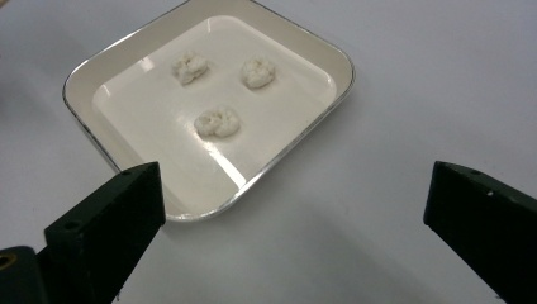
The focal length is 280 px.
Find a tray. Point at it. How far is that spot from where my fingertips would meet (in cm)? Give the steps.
Where the fingertips would meet: at (289, 167), depth ≈ 11.2 cm
Tray: at (137, 110), depth ≈ 18.5 cm
Ahead = object depth - fingertip depth = 18.5 - 11.2 = 7.3 cm
Right of the fingertips ≈ -9.7 cm
Down from the fingertips ≈ -3.4 cm
Total distance = √(ahead² + right² + down²) = √(7.3² + (-9.7)² + (-3.4)²) = 12.6 cm
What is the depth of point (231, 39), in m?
0.216
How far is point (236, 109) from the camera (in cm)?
18.1
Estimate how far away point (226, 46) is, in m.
0.212
